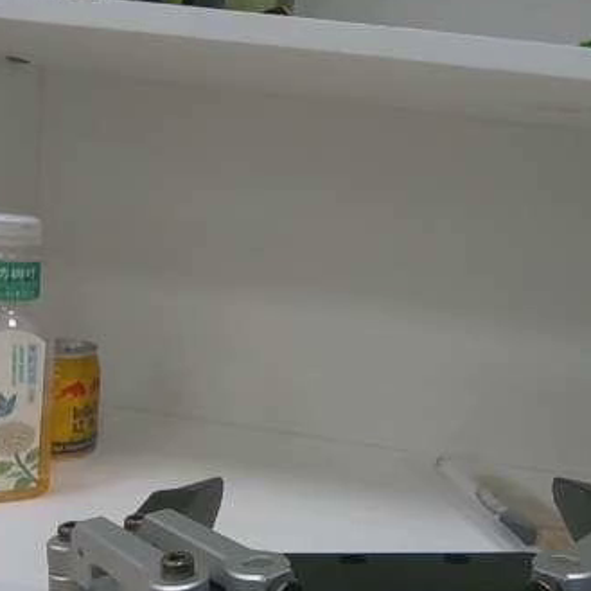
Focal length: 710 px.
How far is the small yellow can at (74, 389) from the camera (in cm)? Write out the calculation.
True span: about 9.5 cm
Edges: (72, 454), (77, 341)
Apparent span = sqrt((77 - 72)^2 + (454 - 341)^2) = 113 px
Distance = focal length * true span / apparent span = 710 * 9.5 / 113 = 59.7 cm
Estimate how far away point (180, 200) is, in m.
0.682
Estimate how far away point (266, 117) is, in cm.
65.9
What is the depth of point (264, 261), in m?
0.685
